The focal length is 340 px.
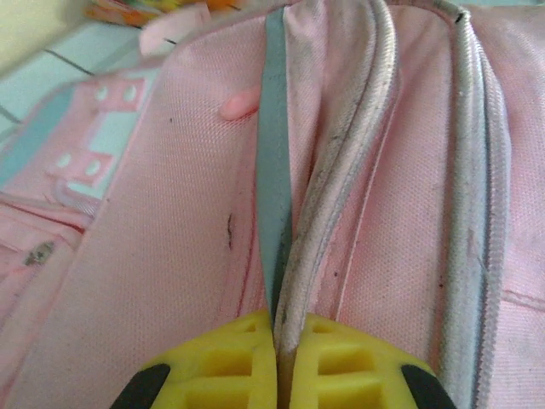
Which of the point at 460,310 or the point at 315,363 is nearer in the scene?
the point at 315,363

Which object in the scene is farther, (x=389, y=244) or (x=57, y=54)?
(x=57, y=54)

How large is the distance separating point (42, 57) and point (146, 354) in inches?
19.08

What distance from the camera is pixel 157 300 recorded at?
0.132 metres

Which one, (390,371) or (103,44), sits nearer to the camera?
(390,371)

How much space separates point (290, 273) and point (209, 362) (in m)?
0.028

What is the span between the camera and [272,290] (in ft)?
0.299

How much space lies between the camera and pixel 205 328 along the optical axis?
0.122 meters

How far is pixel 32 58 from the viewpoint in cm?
44.6

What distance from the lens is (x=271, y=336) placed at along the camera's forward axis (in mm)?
76

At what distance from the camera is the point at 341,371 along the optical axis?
2.81 inches

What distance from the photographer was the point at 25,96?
1.327ft

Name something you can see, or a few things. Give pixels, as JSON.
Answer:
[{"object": "bag", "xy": [170, 212]}]

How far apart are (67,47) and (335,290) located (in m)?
0.518

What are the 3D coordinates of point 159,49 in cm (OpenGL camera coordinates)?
(-14.2, 20.0, -42.7)

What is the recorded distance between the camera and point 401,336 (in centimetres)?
8.7

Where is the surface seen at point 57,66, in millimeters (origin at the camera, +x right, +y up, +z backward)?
(-275, 180, -429)

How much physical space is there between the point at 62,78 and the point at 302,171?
437mm
